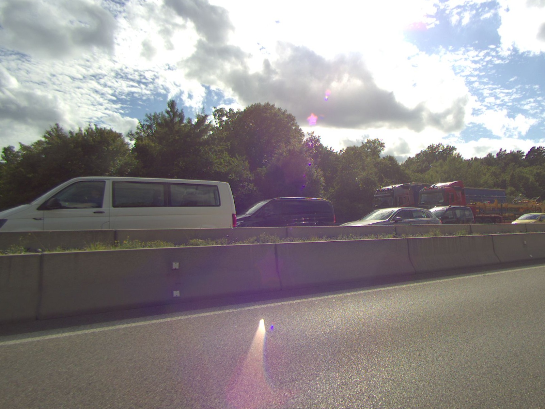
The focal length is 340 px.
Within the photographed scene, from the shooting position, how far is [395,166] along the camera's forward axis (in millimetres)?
63545

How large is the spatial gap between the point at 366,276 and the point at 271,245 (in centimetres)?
219

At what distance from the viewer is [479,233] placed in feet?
30.0

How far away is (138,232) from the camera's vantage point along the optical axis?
6.39 m

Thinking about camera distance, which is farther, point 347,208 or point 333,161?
point 333,161

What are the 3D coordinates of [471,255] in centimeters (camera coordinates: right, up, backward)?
(542, -134, -873)

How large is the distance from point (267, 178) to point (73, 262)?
34154mm

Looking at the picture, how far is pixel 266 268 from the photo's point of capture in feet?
20.0

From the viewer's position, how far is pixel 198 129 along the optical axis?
36909 mm

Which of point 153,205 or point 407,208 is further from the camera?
point 407,208

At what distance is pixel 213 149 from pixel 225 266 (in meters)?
31.5

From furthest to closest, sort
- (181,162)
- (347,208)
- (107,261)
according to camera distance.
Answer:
(347,208), (181,162), (107,261)

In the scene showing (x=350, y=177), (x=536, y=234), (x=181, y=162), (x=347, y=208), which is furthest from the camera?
(x=350, y=177)

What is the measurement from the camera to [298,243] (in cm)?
652

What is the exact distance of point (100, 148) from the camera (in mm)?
31733

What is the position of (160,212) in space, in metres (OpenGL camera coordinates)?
(-2.52, -0.19, -7.84)

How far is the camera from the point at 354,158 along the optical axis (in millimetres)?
47796

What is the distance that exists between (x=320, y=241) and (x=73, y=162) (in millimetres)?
29722

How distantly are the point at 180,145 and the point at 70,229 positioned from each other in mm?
32862

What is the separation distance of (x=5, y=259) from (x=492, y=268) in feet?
31.5

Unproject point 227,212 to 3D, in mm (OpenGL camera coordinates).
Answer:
(-1114, -186, -8585)

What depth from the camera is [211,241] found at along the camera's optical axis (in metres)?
6.21

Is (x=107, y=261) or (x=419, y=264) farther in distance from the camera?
(x=419, y=264)
